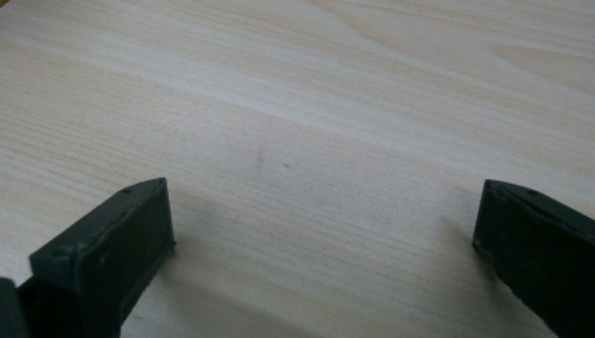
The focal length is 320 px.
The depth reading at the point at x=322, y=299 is 9 centimeters.
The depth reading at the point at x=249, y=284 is 9 centimeters.
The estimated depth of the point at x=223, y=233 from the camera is 10 centimeters.
